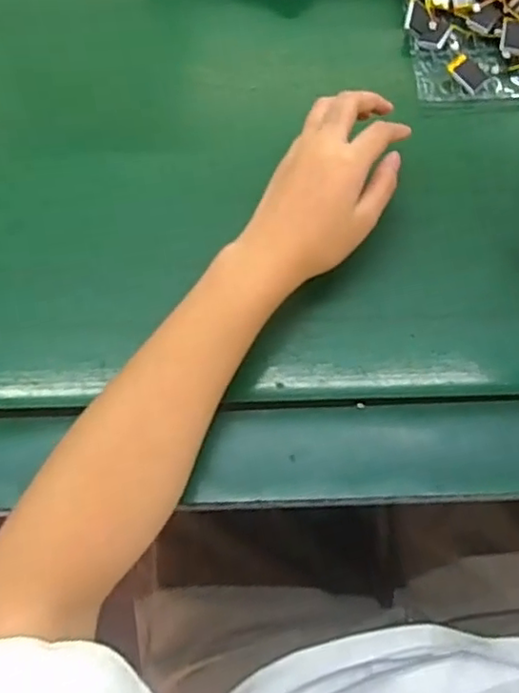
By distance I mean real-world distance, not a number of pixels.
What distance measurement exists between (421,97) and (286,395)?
0.858 ft

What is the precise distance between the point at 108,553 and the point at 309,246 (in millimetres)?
190

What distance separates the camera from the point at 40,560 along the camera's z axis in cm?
32.1

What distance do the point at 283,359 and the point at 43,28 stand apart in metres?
0.508

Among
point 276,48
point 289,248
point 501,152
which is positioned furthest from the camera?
point 276,48

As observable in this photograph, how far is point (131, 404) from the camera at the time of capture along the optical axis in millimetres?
336

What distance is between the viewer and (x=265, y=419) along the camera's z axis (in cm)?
37.8

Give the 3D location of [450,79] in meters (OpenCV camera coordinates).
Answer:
(0.159, -0.221, 0.453)

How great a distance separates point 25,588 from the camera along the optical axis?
0.318 meters

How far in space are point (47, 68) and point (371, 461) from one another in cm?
57.7

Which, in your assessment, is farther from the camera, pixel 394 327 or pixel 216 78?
pixel 216 78

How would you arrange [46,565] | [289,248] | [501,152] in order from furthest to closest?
[501,152]
[289,248]
[46,565]

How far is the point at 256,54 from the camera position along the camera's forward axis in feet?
2.334

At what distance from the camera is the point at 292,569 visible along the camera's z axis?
1.856 feet

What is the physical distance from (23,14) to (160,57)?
0.154 m

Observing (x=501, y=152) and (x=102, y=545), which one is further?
(x=501, y=152)

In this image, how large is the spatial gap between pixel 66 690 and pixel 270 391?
0.172 metres

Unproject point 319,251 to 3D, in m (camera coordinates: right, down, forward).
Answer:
(0.037, -0.059, 0.359)

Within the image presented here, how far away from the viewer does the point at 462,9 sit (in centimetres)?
45.5

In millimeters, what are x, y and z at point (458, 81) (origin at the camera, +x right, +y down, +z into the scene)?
(162, -215, 443)

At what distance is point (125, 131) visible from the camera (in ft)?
2.387

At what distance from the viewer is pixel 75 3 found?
0.640 metres

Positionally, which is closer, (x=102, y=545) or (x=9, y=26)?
(x=102, y=545)
